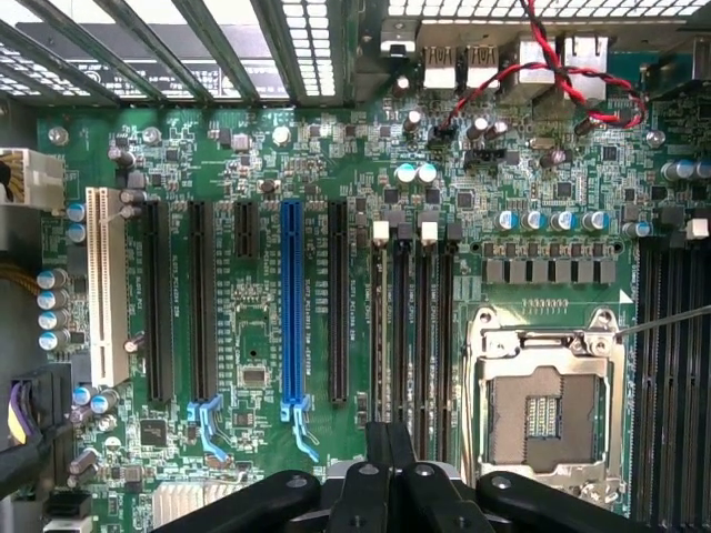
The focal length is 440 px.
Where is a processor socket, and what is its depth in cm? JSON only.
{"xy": [543, 411], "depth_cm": 20.6}
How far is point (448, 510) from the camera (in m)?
0.092
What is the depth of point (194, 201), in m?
0.190
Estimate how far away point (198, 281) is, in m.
0.199
